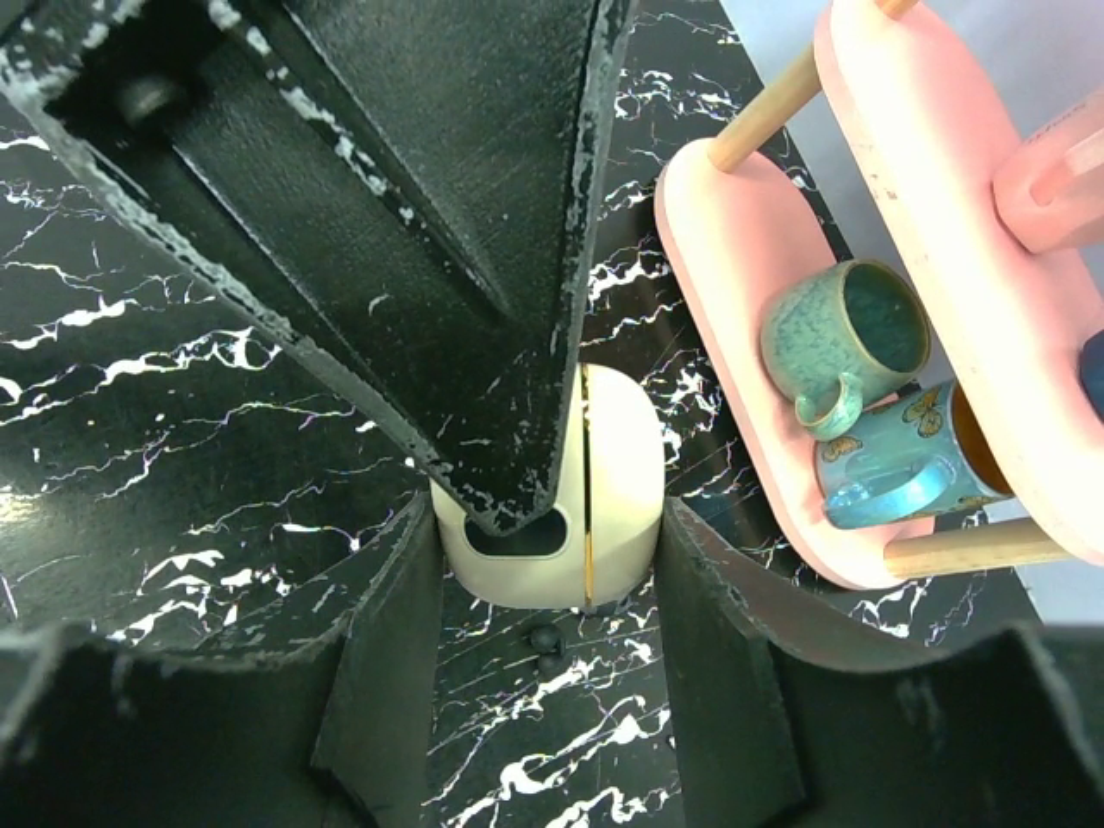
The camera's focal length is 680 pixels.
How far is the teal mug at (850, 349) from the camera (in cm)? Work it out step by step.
Actual span: about 10.0 cm
Opposite edges: (803, 281), (884, 397)
Span in pixels = sqrt((884 - 803)^2 + (397 - 281)^2) = 141 px
Distance from the camera = focal length * actual span / span in pixels = 680 * 10.0 / 141 = 48.2 cm
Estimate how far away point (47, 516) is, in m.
0.315
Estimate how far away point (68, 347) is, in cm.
33.9
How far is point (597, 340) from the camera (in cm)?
49.4
